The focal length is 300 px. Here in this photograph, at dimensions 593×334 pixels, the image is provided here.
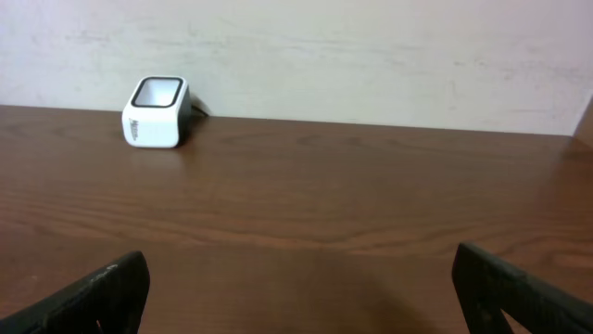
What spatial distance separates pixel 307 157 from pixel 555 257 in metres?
0.331

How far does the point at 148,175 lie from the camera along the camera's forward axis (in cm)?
43.1

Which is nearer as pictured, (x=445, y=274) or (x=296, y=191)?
(x=445, y=274)

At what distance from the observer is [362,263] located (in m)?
0.308

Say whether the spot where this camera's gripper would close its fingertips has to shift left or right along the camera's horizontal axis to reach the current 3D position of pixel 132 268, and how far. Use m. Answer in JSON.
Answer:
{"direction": "left", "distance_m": 0.046}

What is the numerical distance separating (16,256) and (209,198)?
20.0cm

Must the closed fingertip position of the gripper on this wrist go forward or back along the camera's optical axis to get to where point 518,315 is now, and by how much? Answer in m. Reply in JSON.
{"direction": "back", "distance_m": 0.026}

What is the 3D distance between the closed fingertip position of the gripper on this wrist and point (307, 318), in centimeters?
18.6

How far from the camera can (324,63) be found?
1.850 ft

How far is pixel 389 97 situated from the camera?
0.593 m

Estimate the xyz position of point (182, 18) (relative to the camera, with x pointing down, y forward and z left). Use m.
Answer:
(-0.261, 0.529, 0.196)

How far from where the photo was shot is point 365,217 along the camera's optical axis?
369 millimetres

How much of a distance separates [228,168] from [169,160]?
0.099m

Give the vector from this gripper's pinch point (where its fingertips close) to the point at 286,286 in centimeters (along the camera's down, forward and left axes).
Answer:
(7.8, 18.6, 0.6)

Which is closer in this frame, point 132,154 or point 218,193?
point 218,193

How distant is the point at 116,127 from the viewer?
562mm

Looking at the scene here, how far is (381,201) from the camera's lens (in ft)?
1.305

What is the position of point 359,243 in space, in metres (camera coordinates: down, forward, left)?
(0.086, 0.331, -0.073)

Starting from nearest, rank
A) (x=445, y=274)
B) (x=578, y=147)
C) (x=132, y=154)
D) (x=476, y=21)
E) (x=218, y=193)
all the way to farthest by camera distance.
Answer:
1. (x=445, y=274)
2. (x=218, y=193)
3. (x=132, y=154)
4. (x=476, y=21)
5. (x=578, y=147)

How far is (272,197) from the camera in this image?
397 mm

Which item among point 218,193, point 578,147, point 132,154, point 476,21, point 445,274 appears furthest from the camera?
point 578,147

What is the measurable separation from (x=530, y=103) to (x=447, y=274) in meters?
0.492

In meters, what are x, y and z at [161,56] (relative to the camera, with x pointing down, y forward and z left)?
(-0.206, 0.563, 0.249)

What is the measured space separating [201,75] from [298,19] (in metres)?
0.212

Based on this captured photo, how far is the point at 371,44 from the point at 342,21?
0.217 feet

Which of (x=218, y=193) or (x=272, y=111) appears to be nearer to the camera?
(x=218, y=193)

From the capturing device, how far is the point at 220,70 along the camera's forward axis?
1.885 feet
